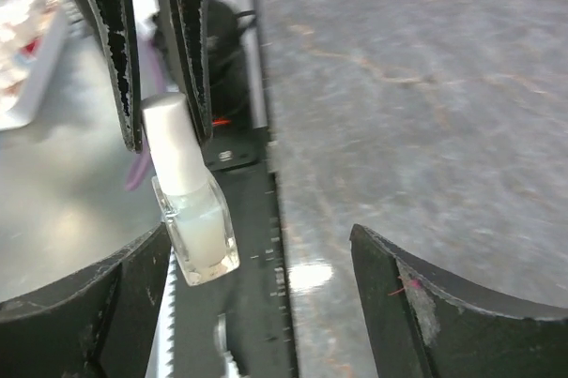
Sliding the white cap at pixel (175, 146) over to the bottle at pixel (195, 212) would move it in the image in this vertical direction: down.
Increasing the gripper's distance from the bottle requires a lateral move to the right.
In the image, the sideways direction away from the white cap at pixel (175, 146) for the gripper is right.
